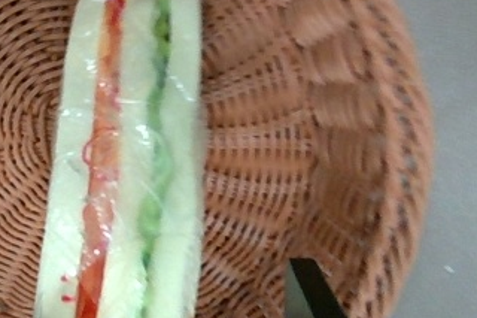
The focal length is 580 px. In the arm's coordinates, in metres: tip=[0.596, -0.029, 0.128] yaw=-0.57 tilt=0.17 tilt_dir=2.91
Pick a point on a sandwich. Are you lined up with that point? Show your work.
Sandwich: pixel (122, 193)
Spot straight below the gripper: (142, 215)
Error right in the picture ≈ -0.007 m
Error up in the picture ≈ 0.007 m
Picture right, in the arm's axes = (cos(yaw), sin(yaw)) = (cos(-0.57), sin(-0.57)) = (0.842, -0.540)
Picture up, in the arm's axes = (-sin(yaw), cos(yaw)) = (0.540, 0.842)
Move = error right * picture right + error up * picture up = -0.007 * (0.842, -0.540) + 0.007 * (0.540, 0.842) = (-0.002, 0.010) m
Goal = tip + move = (0.596, -0.029) + (-0.002, 0.010) = (0.594, -0.019) m
Length of the move = sqrt((-0.002)^2 + 0.010^2) = 0.010 m
Lined up (within 0.02 m)? 0.010 < 0.02, so yes
